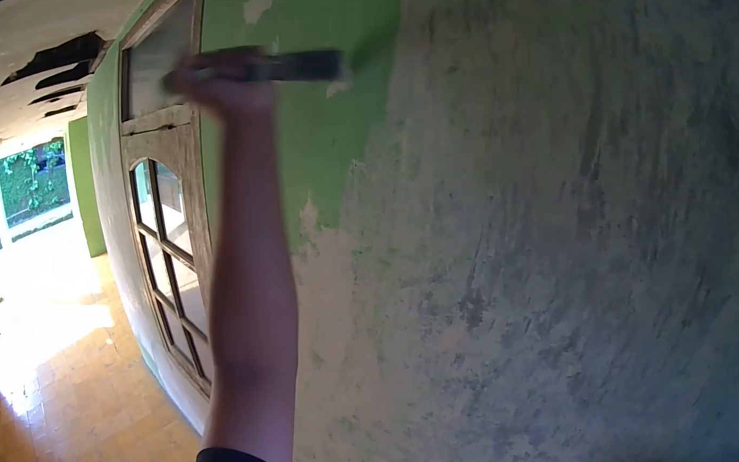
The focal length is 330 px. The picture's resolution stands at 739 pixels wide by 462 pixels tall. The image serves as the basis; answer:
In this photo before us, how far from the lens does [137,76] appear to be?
81.7cm

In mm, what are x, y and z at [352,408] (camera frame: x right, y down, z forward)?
(-27, 295, 493)

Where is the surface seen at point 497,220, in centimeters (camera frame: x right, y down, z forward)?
(11.4, -1.1, 27.9)

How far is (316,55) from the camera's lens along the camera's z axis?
321 mm

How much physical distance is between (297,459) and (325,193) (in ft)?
2.52

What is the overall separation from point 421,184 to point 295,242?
214 millimetres

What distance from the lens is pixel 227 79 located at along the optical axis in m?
0.28

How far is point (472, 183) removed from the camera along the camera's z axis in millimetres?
285

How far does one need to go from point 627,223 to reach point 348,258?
0.31 metres

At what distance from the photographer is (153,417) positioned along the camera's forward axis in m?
1.73

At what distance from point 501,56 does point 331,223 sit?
0.885 ft

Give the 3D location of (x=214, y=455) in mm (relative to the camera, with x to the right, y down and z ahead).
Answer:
(-125, 177, 197)

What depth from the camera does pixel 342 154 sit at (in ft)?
1.20

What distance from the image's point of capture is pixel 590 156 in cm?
21.5

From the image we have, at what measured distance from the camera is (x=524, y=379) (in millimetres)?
296

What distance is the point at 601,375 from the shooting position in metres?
0.24
